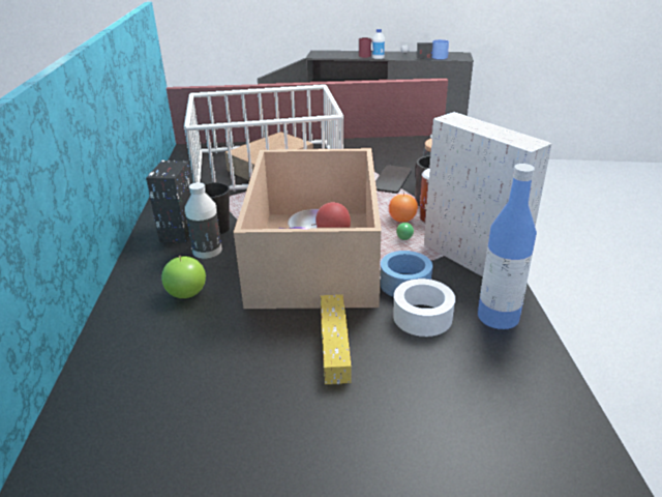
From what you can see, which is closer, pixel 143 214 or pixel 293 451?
pixel 293 451

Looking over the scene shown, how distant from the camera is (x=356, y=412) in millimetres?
856

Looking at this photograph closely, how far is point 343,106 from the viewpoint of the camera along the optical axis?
1779 millimetres

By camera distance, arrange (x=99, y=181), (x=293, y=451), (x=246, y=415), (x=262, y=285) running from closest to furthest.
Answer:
(x=293, y=451) → (x=246, y=415) → (x=262, y=285) → (x=99, y=181)

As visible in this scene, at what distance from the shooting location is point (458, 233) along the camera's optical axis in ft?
3.812

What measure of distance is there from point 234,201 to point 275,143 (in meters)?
0.275

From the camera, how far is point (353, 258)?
1.014 m

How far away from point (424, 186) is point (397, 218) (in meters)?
0.099

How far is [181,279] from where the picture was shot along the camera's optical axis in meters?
1.067

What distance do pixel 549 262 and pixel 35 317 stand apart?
2.367 meters

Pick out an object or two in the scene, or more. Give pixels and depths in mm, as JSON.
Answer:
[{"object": "box", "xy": [475, 183], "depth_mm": 1079}, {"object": "phone", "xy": [392, 179], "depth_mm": 1537}, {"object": "bottle", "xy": [203, 223], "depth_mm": 1190}]

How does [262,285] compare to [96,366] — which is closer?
[96,366]

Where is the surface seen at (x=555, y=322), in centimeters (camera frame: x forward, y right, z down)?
(231.0, 93.6, 30.7)

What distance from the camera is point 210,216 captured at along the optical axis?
46.99 inches

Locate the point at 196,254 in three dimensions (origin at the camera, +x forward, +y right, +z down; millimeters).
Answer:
(1238, -298, 12)

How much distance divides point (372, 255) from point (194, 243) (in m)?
0.429

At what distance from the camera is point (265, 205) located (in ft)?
4.321

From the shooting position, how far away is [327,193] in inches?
53.38
